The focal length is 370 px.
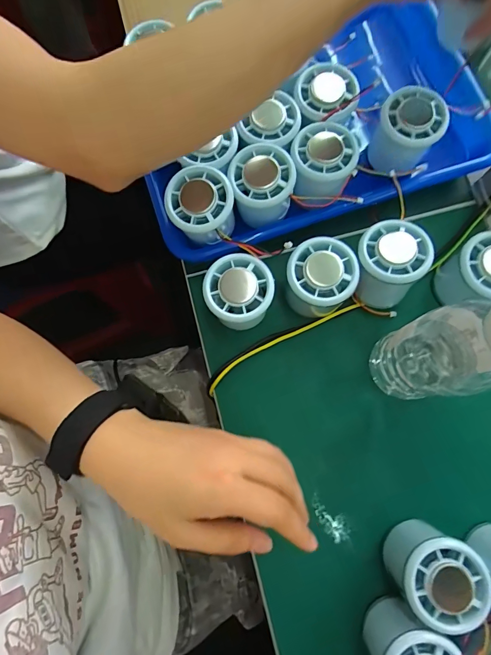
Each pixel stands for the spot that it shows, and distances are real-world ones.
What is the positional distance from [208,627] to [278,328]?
1.291ft

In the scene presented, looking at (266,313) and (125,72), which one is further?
(266,313)

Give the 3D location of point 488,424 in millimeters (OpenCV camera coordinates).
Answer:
(215, 86, 329)

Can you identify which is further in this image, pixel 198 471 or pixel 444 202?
pixel 444 202

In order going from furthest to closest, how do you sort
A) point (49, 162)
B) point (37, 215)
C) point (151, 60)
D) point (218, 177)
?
point (37, 215)
point (218, 177)
point (49, 162)
point (151, 60)

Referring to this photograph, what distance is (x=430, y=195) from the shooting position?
0.36 meters

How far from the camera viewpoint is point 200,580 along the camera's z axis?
1.524 ft

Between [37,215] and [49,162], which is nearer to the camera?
[49,162]

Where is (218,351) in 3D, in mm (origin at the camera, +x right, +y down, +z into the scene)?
(-25, 22, 345)

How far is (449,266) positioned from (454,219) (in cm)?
5.5

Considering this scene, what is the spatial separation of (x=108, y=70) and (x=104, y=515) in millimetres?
377

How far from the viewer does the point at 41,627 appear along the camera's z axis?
235mm

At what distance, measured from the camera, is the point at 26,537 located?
258 millimetres

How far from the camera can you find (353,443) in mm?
328

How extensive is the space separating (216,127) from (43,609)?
0.34 m

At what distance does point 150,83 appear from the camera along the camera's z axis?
0.687 ft

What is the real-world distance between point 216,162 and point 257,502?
263 millimetres

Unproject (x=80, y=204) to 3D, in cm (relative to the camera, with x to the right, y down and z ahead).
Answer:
(-28.6, -21.3, 64.3)

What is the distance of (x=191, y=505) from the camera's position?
0.738ft

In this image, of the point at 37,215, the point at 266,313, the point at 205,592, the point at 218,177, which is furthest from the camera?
the point at 37,215

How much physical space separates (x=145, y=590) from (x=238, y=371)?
0.951 ft

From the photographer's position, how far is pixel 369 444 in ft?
1.07

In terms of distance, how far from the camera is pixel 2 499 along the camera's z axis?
246mm
